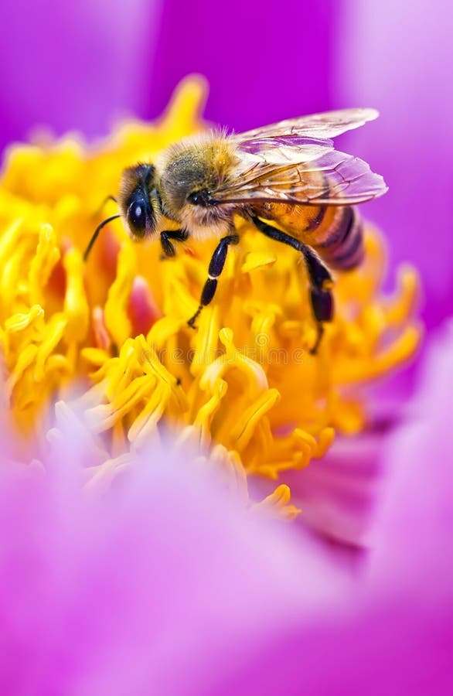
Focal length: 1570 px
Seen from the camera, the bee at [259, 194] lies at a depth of 76 mm.
